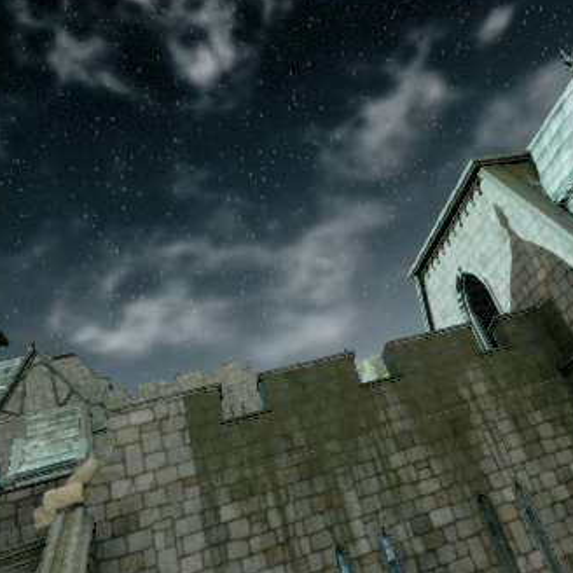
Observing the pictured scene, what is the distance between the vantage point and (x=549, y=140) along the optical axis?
1470cm

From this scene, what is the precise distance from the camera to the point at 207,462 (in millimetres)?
11924

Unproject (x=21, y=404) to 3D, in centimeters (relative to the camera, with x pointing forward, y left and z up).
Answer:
(4513, 1940, -861)

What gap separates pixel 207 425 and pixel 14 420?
37.4 meters

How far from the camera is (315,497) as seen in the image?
11765 mm

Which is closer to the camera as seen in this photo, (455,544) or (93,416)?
(455,544)

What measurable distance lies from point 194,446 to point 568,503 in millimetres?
8194

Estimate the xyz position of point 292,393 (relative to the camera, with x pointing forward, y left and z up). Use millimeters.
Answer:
(12782, -232, -2360)

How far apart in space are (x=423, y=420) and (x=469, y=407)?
1193 millimetres

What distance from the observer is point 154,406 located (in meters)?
12.4

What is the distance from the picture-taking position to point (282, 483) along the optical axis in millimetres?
11841

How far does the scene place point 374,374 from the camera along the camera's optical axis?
52.0 m

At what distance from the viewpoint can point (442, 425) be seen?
41.7ft

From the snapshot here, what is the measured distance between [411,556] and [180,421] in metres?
5.40

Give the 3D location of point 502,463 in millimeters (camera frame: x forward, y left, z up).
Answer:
(12404, -4902, -3941)

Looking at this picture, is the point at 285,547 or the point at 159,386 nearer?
the point at 285,547

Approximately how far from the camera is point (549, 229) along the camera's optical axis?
13.2 meters

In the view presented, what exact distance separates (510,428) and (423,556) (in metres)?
3.53

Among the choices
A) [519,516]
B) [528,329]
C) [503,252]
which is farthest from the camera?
[503,252]

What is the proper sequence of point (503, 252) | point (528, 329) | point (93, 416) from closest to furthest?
1. point (528, 329)
2. point (503, 252)
3. point (93, 416)

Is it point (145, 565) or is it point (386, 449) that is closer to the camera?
point (145, 565)

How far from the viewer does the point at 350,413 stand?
41.6ft

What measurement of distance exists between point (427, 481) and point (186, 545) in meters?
5.01
